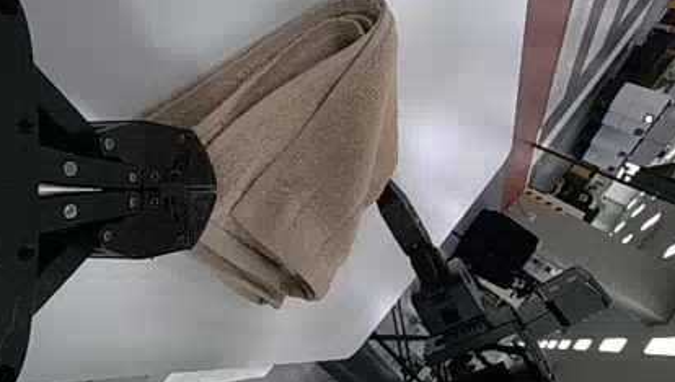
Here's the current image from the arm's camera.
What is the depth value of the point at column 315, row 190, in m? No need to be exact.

The camera is 0.27 meters from the point at column 315, row 190.

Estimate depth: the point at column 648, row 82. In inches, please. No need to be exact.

237 inches, roughly.

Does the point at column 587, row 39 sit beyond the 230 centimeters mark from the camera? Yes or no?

yes

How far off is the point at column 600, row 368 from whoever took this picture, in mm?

It's 4343 millimeters away.

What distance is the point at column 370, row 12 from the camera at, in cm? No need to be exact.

About 24 centimeters from the camera.

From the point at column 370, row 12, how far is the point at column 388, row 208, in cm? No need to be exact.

19 centimeters

